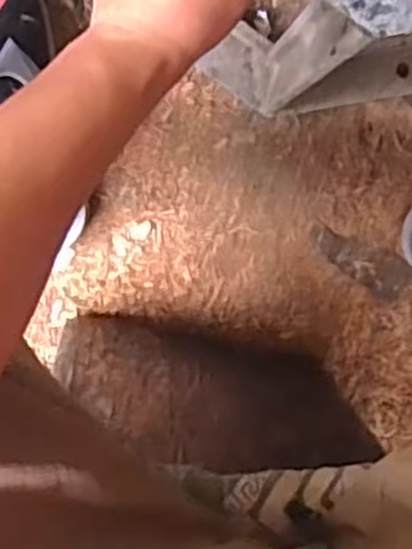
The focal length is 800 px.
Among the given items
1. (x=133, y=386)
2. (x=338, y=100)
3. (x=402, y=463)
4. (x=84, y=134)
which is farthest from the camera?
(x=133, y=386)

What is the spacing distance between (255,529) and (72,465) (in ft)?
0.491

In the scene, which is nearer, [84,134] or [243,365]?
[84,134]

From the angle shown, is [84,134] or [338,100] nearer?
[84,134]

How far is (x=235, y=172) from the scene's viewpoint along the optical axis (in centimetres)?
78.4

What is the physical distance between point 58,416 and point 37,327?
16.87 inches

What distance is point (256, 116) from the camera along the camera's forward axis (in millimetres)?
772

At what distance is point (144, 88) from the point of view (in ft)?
1.116

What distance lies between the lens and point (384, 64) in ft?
2.439

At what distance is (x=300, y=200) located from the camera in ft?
2.603

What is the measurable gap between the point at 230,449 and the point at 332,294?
7.42 inches

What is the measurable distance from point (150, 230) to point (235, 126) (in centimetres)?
13.3

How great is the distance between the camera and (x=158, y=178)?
2.587 ft

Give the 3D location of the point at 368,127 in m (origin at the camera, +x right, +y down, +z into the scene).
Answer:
(0.160, -0.144, 0.776)

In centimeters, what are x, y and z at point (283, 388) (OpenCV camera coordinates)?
(8.0, 11.5, 84.0)

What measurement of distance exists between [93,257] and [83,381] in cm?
12.1

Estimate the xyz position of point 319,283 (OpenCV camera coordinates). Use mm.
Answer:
(115, 9, 815)

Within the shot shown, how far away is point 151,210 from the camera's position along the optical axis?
2.604 ft

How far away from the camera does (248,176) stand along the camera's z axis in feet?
2.574

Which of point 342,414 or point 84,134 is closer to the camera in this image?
point 84,134

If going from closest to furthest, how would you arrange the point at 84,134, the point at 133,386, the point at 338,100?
the point at 84,134
the point at 338,100
the point at 133,386

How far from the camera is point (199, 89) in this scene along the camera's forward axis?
0.773 m

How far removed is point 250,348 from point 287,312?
5.3cm
